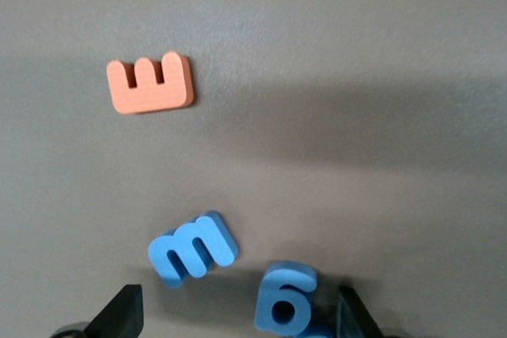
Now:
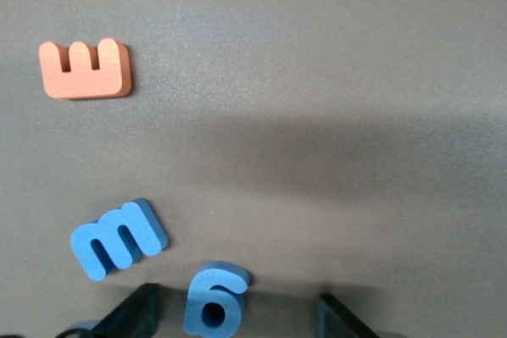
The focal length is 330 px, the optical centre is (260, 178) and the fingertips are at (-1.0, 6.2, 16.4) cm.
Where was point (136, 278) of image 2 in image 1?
[209, 284]
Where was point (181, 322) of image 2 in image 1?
[253, 320]
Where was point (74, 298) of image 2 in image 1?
[152, 305]
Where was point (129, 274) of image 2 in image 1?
[203, 282]
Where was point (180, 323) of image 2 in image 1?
[252, 321]
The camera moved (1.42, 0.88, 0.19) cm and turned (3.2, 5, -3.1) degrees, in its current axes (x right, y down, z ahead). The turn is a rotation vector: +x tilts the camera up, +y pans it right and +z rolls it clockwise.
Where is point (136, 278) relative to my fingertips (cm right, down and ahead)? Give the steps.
Same point in image 1: (209, 284)
Lens distortion: small
With the camera's turn undone = (209, 284) rotated by (-3.2, -5, 3.1) degrees = (171, 303)
Parallax in x = 171 − 136 = 35 px
Pixels from centre = 171 − 260 = -89 px
Depth = (focal length × move right − pixels from centre × move ahead) / parallax = (330 × 1.42 − (-89) × 0.19) / 35 = (468.6 − (-16.91)) / 35 = 485.51 / 35 = 13.9 cm
Right of the camera = (x − centre x) × depth / focal length = (136 − 260) × 13.9 / 330 = -5.2 cm
Down from the camera = (y − centre y) × depth / focal length = (278 − 178) × 13.9 / 330 = 4.2 cm
Offset = (right, down, depth) − fingertips = (-5.2, 4.2, 13.9) − (-1.0, 6.2, 16.4) = (-4.2, -2.0, -2.5) cm
Between the fingers? no
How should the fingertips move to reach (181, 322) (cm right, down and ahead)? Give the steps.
Same point in image 1: (253, 320)
Lens distortion: small
With the camera's turn undone = (253, 320) rotated by (-3.2, -5, 3.1) degrees = (215, 342)
Parallax in x = 215 − 181 = 34 px
Pixels from centre = 215 − 260 = -45 px
Depth = (focal length × move right − pixels from centre × move ahead) / parallax = (330 × 1.42 − (-45) × 0.19) / 34 = (468.6 − (-8.55)) / 34 = 477.15 / 34 = 14.0 cm
Right of the camera = (x − centre x) × depth / focal length = (181 − 260) × 14.0 / 330 = -3.4 cm
Down from the camera = (y − centre y) × depth / focal length = (322 − 178) × 14.0 / 330 = 6.1 cm
Offset = (right, down, depth) − fingertips = (-3.4, 6.1, 14.0) − (-1.0, 6.2, 16.4) = (-2.4, -0.1, -2.4) cm
Between the fingers? maybe
